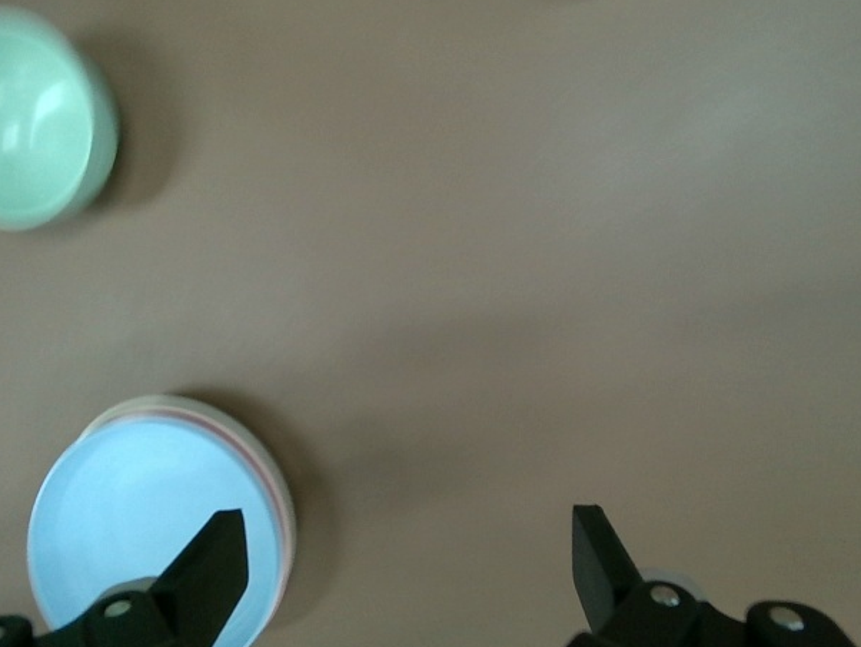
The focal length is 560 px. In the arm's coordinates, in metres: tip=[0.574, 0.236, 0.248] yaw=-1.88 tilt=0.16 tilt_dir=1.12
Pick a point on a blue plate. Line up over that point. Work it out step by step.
Blue plate: pixel (142, 543)
Going straight down, the gripper lands at: (482, 364)
Error right in the picture ~ -0.255 m
Error up in the picture ~ -0.135 m
Picture right, in the arm's axes = (cos(yaw), sin(yaw)) = (cos(-1.88), sin(-1.88)) = (-0.304, -0.953)
Picture up, in the arm's axes = (-sin(yaw), cos(yaw)) = (0.953, -0.304)
Move = error right * picture right + error up * picture up = -0.255 * (-0.304, -0.953) + (-0.135) * (0.953, -0.304) = (-0.051, 0.284) m
Goal = tip + move = (0.574, 0.236) + (-0.051, 0.284) = (0.523, 0.520) m
Distance to move = sqrt((-0.051)**2 + 0.284**2) = 0.289 m
Lined up to begin with (within 0.02 m)? 0.289 >= 0.02, so no
